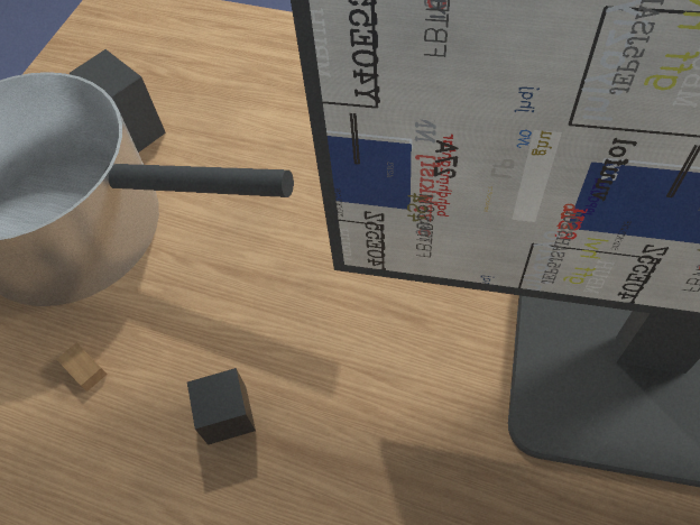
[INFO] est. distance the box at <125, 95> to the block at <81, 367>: 281 millimeters
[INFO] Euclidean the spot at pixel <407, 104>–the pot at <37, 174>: 533 millimeters
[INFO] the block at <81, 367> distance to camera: 582 millimeters
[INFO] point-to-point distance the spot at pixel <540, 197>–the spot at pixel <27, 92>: 527 millimeters
